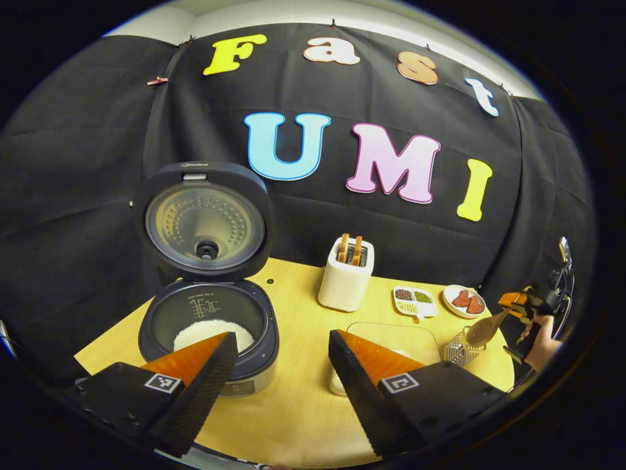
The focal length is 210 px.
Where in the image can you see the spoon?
[486,328]

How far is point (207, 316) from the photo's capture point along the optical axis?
376 millimetres

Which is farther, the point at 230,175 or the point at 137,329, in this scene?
the point at 137,329

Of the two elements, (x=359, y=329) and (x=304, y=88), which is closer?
(x=359, y=329)

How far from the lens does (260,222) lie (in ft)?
1.060

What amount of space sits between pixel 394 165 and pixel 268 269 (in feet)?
2.086

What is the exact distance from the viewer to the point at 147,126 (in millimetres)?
624

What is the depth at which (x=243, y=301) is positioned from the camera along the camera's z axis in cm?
35.9

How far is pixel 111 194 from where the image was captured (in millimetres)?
536

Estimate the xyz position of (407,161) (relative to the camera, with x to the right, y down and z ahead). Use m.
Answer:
(0.365, -0.310, 0.685)

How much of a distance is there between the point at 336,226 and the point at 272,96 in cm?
65.1

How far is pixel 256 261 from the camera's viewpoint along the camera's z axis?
1.216ft

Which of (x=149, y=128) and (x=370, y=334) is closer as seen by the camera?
(x=370, y=334)

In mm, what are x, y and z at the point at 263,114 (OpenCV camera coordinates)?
(-174, -542, 678)

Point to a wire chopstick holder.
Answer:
(461, 349)

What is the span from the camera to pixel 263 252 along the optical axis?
1.179 ft

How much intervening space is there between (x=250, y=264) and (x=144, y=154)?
0.883 meters

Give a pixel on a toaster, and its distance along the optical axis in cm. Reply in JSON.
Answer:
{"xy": [345, 277], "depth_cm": 51.1}

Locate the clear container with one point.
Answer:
(394, 343)

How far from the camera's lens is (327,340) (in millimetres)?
439

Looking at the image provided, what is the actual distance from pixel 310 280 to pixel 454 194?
0.697 metres

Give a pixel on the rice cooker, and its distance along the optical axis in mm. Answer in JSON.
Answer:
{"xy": [208, 326], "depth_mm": 362}
